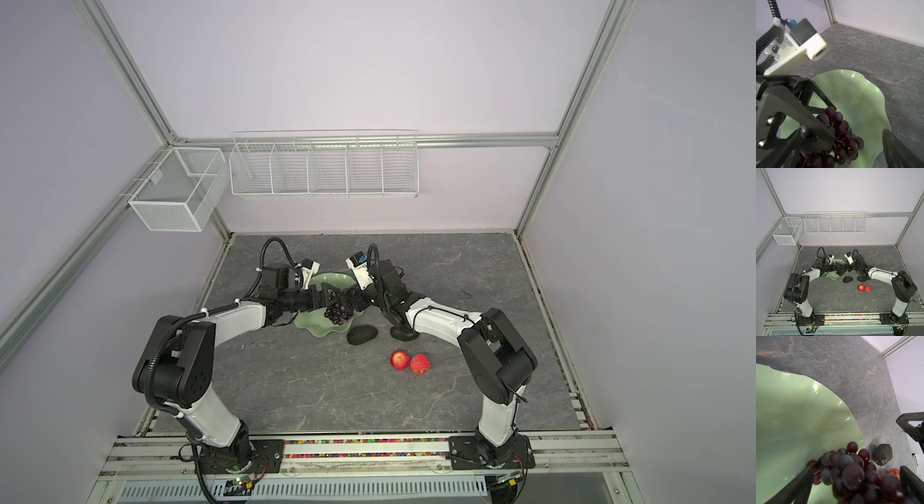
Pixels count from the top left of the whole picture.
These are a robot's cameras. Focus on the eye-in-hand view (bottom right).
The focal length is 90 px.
claw tip to the mint-green fruit bowl at 776,423 distance (centimetres): 11.5
